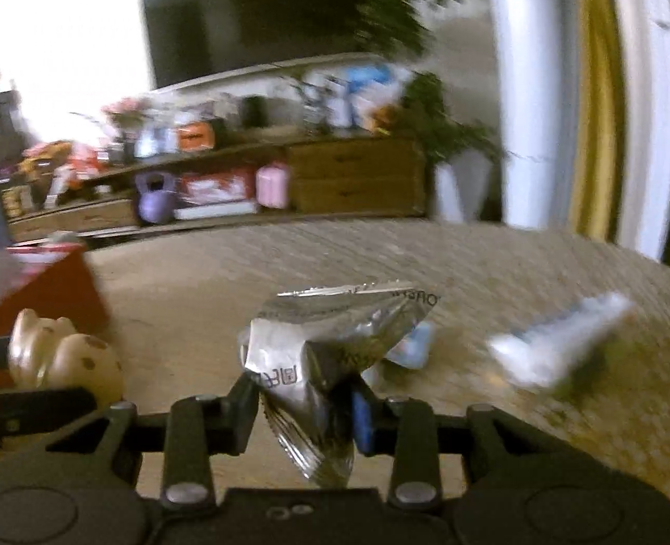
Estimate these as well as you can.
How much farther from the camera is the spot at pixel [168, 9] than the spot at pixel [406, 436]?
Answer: approx. 4.5 feet
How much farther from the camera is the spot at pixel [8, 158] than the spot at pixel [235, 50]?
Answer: approx. 0.8 feet
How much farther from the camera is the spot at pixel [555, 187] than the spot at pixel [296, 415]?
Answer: approx. 3.9 feet
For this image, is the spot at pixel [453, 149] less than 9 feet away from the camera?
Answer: yes
